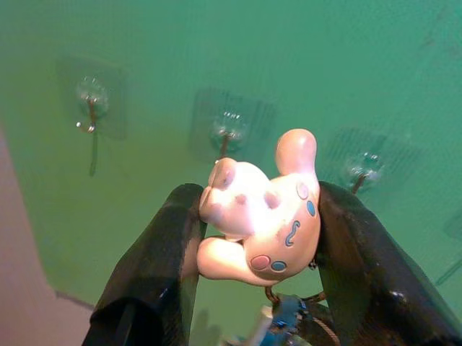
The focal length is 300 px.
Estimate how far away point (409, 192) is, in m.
0.197
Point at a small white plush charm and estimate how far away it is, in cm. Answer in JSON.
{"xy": [267, 218], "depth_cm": 8.2}
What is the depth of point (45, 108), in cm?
23.3
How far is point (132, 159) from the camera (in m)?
0.239
